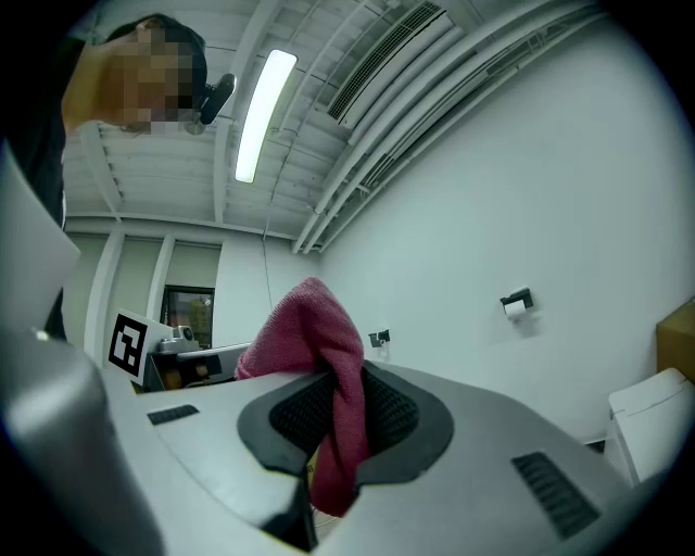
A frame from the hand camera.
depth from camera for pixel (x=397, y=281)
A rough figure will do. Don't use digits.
one hundred forty-four centimetres

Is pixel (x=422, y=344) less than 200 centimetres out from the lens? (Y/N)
Y

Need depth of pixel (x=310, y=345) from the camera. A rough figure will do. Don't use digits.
nine centimetres

